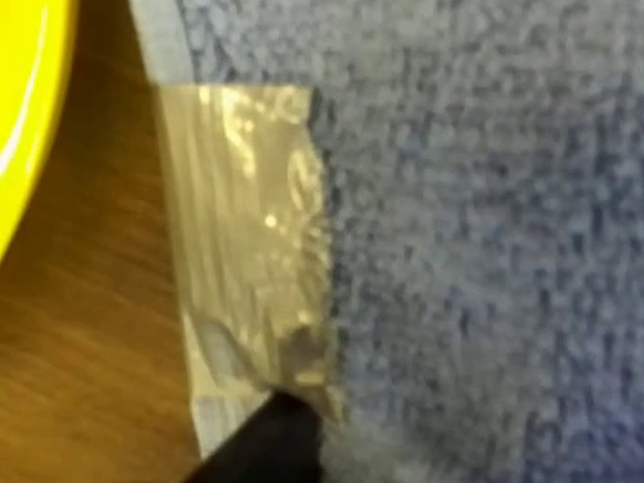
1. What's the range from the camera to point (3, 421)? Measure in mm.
about 188 mm
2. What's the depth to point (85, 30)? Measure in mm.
about 163 mm
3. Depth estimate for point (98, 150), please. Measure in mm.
about 167 mm
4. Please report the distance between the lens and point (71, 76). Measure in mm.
about 166 mm
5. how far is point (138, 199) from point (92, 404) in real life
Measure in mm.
about 41 mm
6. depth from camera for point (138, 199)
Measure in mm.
about 167 mm
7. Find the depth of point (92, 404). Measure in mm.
about 179 mm
